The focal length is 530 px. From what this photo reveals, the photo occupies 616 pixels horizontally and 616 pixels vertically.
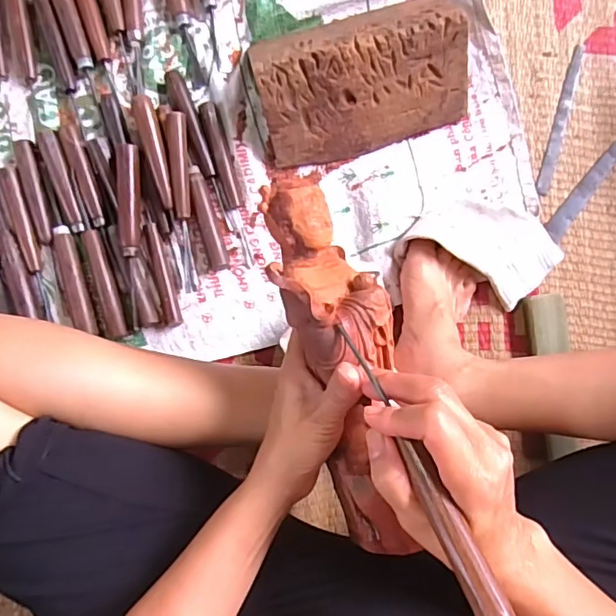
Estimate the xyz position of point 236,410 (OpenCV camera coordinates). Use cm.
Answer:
(-5.6, 8.2, 42.0)

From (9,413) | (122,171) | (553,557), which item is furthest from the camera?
(122,171)

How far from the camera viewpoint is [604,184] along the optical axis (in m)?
0.56

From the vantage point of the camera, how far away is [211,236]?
1.817 feet

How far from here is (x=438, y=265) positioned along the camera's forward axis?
21.02 inches

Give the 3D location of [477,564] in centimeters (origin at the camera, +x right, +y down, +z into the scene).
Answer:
(8.5, 12.9, 25.7)

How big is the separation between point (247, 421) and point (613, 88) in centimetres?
51.6

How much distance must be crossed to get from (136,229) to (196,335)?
0.12 m

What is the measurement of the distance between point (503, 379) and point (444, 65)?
12.12 inches

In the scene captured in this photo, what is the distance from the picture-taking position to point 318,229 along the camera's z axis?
35.5 cm

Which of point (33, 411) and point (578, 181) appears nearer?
point (33, 411)

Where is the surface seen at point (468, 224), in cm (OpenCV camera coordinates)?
(16.5, -8.5, 53.5)

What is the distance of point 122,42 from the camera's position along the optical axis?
1.861 feet

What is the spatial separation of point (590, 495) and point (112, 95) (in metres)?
0.57

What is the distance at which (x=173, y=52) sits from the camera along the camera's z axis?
57.3 cm

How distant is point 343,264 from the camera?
1.225ft

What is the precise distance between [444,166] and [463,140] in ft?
0.11

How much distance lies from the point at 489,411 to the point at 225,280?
0.30 m

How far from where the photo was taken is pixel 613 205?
56.2cm

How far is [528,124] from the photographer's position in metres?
0.56

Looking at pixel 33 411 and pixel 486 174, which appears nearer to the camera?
pixel 33 411

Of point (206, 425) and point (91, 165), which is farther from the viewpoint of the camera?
point (91, 165)

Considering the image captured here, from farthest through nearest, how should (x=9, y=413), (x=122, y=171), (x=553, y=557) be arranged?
(x=122, y=171) → (x=9, y=413) → (x=553, y=557)
